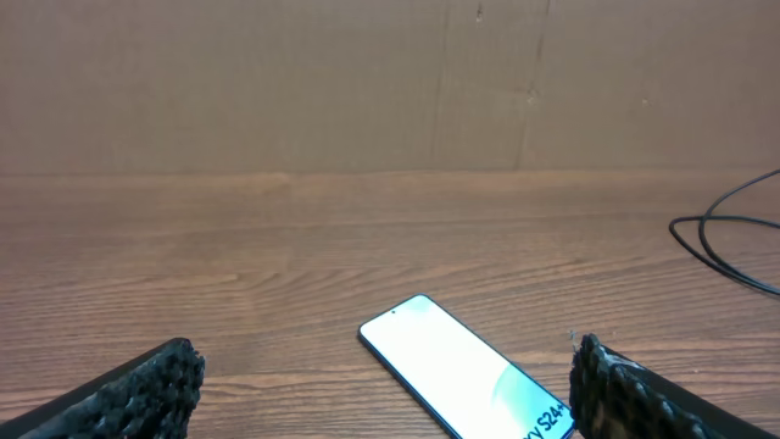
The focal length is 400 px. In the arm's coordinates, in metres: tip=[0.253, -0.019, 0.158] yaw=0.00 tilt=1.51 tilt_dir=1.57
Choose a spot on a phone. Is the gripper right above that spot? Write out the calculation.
Phone: at (485, 401)
Going straight down, the gripper lands: below the image
Offset right in the image ≈ 0.074 m
Offset up in the image ≈ 0.108 m
Image right, in the arm's axes = (cos(yaw), sin(yaw)) = (cos(0.00), sin(0.00)) = (1.000, 0.000)
Image up, in the arm's axes = (-sin(yaw), cos(yaw)) = (0.000, 1.000)
Move = offset right * image right + offset up * image up = 0.074 * (1.000, 0.000) + 0.108 * (0.000, 1.000) = (0.074, 0.108) m
Target = tip + move = (0.253, -0.019) + (0.074, 0.108) = (0.327, 0.089) m
Distance to move = sqrt(0.074^2 + 0.108^2) = 0.131 m
Lined up (within 0.02 m)? 0.131 >= 0.02, so no
